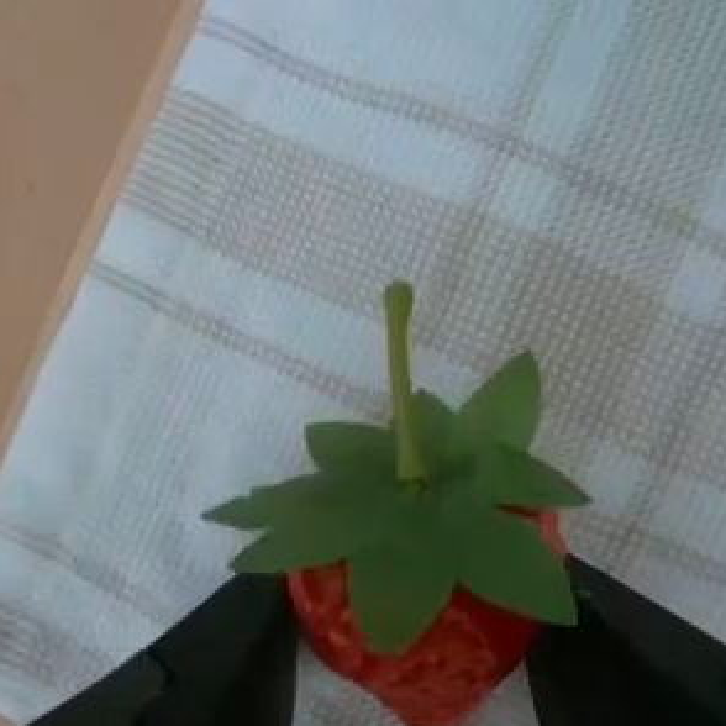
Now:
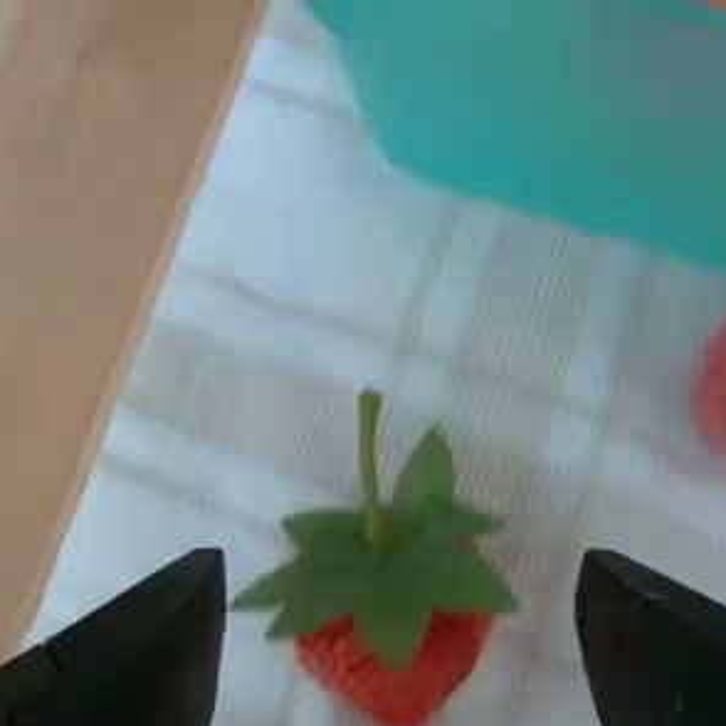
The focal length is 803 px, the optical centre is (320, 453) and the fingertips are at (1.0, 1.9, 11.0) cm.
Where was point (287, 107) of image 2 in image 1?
out of view
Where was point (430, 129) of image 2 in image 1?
out of view
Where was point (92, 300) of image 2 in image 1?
[89, 63]
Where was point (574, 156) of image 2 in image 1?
out of view
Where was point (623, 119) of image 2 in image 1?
out of view
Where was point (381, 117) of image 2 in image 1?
out of view
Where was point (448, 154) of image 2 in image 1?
out of view
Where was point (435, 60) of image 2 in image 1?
out of view
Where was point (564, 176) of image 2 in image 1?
out of view
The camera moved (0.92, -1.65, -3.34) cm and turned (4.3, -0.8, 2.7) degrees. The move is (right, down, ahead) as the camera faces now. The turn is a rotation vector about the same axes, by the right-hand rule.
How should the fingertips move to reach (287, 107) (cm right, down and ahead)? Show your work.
Same point in image 1: out of view, so can't triangulate
Estimated depth ~ 15.5 cm
Right of the camera = (x - centre x) * depth / focal length = (287 - 320) * 15.5 / 803 = -0.6 cm
Down from the camera = (y - centre y) * depth / focal length = (107 - 453) * 15.5 / 803 = -6.7 cm
From the fingertips = (right, down, depth) - fingertips = (-0.6, -6.7, 15.5) - (1.0, 1.9, 11.0) = (-1.6, -8.6, 4.5) cm
Would the fingertips close on that exact spot? no
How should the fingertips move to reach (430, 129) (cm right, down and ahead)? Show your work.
Same point in image 1: out of view, so can't triangulate
Estimated depth ~ 12.6 cm
Right of the camera = (x - centre x) * depth / focal length = (430 - 320) * 12.6 / 803 = 1.7 cm
Down from the camera = (y - centre y) * depth / focal length = (129 - 453) * 12.6 / 803 = -5.1 cm
From the fingertips = (right, down, depth) - fingertips = (1.7, -5.1, 12.6) - (1.0, 1.9, 11.0) = (0.7, -7.0, 1.6) cm
Would the fingertips close on that exact spot? no
